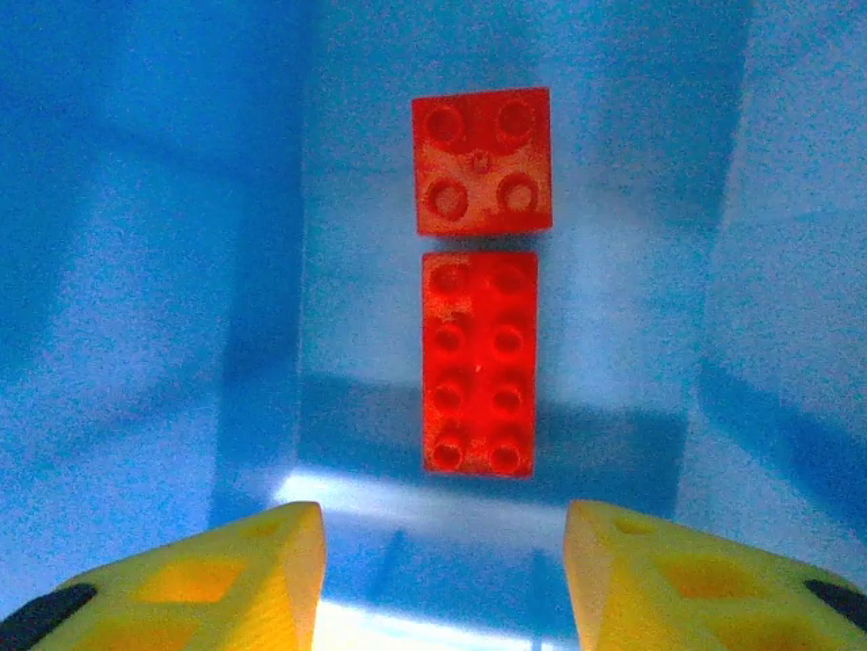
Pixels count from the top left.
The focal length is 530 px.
1. is the robot hand on the right or left of the long brick seen at (481, 362) in this shot?
left
2. On the screen, which way vertically is the square brick seen at (484, 162) from the long brick seen at (481, 362)? Up or down?
up
